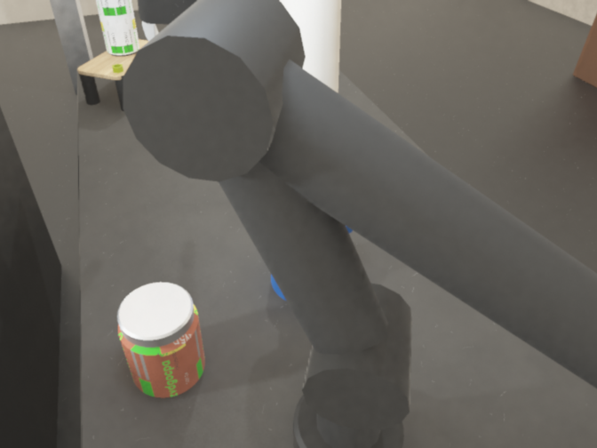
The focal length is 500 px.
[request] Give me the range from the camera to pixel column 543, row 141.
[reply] around 211.9 cm
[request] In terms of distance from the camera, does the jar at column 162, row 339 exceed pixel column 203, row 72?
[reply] yes
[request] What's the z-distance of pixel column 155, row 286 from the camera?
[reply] around 48.2 cm
